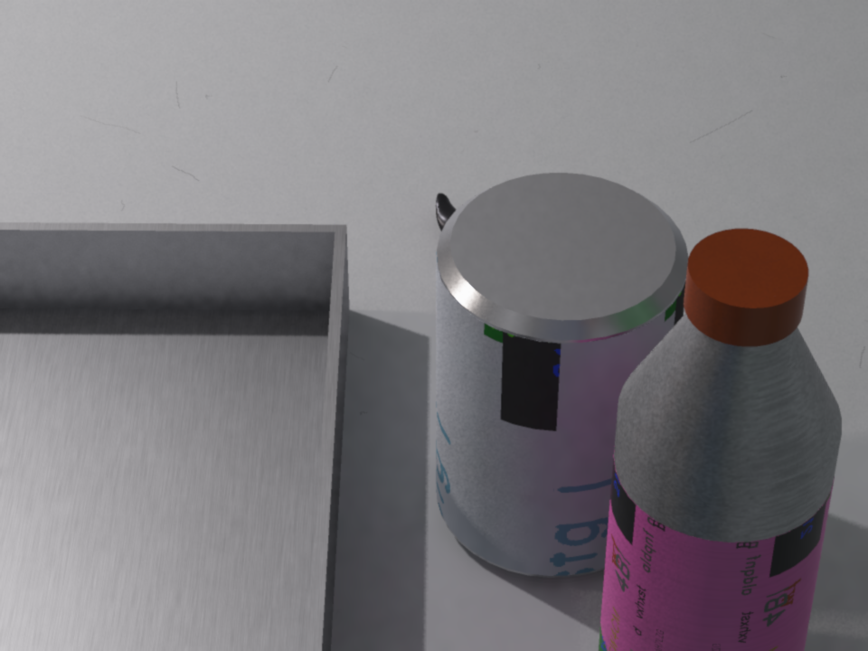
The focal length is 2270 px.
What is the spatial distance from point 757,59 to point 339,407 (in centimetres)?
27.5

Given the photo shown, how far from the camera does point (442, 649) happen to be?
0.695 meters

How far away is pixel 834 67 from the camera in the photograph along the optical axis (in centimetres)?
91.3

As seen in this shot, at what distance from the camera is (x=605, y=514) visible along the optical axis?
695mm

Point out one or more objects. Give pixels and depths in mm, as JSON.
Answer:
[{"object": "can", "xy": [544, 360], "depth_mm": 647}]

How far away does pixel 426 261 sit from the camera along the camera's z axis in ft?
2.711

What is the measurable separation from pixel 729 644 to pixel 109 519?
21.7 cm

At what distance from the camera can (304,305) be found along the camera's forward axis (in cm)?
80.1

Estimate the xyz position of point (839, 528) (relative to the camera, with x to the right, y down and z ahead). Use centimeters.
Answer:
(13.0, 6.5, 73.1)

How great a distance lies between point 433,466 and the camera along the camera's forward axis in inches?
29.59

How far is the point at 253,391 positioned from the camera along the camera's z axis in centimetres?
77.3

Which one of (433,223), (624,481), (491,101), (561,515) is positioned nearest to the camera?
(624,481)

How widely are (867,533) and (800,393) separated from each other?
0.167 meters

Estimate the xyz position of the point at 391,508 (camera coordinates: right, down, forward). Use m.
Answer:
(-0.014, 0.059, 0.738)

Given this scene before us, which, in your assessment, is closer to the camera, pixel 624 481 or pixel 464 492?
pixel 624 481

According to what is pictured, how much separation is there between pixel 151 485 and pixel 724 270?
250 millimetres

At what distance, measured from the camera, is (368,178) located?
0.861 metres

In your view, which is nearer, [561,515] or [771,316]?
[771,316]
